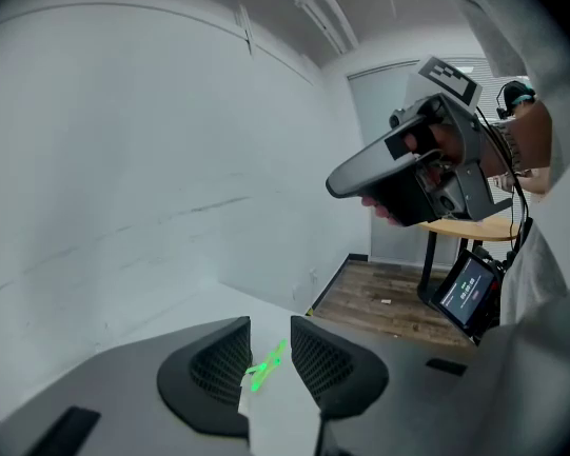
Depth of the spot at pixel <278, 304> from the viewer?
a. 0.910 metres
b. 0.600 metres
a.
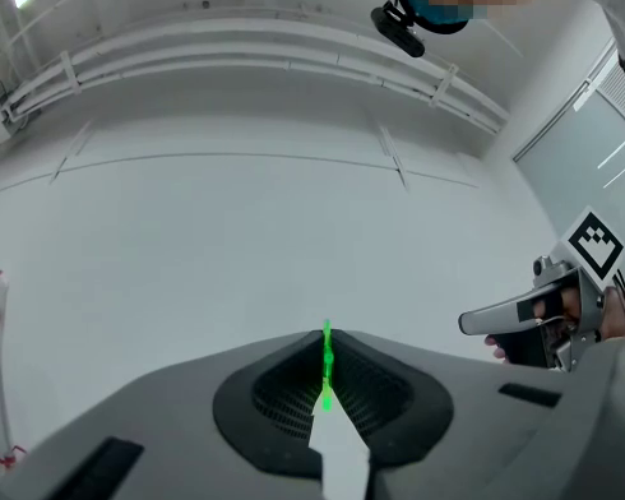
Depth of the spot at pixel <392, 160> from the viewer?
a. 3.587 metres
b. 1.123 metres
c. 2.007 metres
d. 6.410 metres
b.
